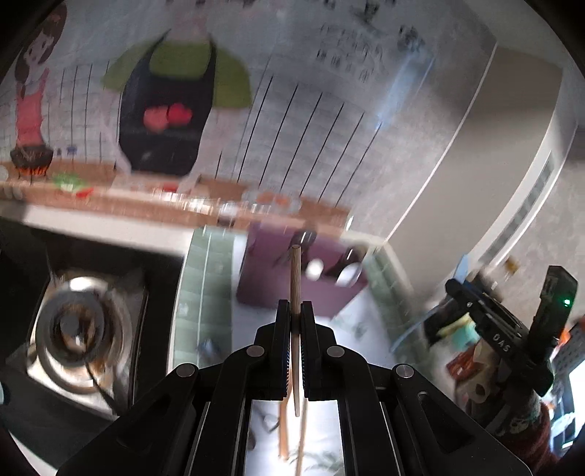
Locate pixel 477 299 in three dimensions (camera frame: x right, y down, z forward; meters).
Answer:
(0.186, 0.053, 0.166)

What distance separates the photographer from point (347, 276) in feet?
1.122

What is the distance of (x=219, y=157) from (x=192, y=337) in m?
0.284

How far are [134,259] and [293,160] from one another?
0.323 metres

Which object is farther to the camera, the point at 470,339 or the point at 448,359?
the point at 448,359

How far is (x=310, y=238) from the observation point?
0.351m

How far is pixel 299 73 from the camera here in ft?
0.860

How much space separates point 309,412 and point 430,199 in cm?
47.2

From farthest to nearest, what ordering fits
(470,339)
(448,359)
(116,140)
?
1. (448,359)
2. (470,339)
3. (116,140)

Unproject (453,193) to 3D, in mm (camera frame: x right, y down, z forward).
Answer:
(327, -111, 365)

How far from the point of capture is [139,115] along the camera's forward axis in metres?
0.253

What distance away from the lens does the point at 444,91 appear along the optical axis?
28.1 centimetres

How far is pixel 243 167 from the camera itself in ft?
1.189

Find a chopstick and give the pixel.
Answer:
[295, 271]

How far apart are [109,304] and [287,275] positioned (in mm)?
269

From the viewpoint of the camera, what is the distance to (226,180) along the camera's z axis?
0.374m

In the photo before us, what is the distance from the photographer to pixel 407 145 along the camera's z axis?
36.8 cm

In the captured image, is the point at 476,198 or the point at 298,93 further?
the point at 476,198
